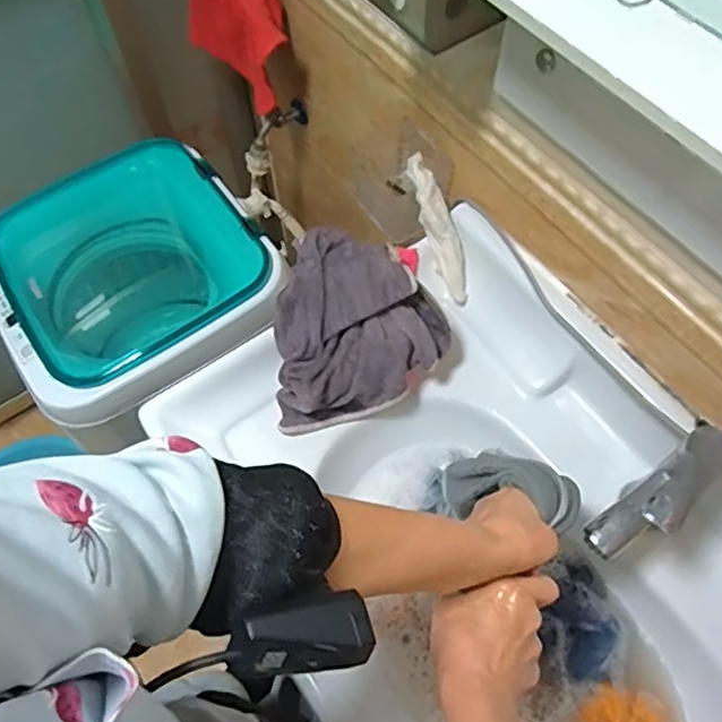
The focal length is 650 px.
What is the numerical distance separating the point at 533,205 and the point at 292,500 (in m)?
0.516

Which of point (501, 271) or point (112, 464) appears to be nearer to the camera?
point (112, 464)

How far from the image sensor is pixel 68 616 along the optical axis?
9.37 inches

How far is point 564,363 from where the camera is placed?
786 mm

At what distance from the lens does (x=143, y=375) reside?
0.876 meters

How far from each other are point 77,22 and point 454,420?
34.11 inches

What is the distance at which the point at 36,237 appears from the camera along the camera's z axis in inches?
41.73

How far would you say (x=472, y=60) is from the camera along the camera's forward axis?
0.707 metres

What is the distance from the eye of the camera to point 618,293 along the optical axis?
0.708 metres

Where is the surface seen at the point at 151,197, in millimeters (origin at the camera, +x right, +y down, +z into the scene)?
(-362, -282, 1111)

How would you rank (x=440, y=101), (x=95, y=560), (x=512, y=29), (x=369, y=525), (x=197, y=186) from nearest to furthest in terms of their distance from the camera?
(x=95, y=560), (x=369, y=525), (x=512, y=29), (x=440, y=101), (x=197, y=186)

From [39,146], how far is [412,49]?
2.620ft

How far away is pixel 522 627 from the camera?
463 mm

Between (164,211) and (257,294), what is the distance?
0.351 meters

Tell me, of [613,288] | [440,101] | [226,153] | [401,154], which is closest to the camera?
[613,288]

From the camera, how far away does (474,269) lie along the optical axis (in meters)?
0.839

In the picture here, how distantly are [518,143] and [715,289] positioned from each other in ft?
0.820

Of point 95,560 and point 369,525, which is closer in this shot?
point 95,560

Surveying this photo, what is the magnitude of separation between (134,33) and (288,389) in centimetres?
84.3

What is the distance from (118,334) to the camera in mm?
1251

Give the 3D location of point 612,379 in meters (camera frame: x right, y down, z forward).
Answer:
(0.288, 0.021, 0.755)

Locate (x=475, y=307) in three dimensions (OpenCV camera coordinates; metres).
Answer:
(0.147, -0.069, 0.839)

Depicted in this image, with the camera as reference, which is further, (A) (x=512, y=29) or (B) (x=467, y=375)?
(B) (x=467, y=375)
